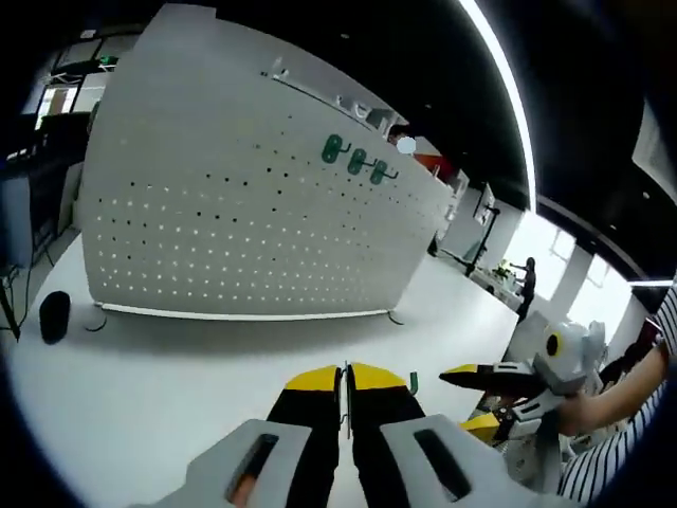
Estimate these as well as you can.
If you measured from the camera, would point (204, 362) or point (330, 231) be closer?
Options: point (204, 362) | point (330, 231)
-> point (204, 362)
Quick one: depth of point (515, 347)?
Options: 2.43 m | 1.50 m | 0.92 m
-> 0.92 m
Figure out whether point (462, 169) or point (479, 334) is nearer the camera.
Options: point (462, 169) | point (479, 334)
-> point (479, 334)
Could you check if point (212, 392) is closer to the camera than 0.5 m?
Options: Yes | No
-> Yes
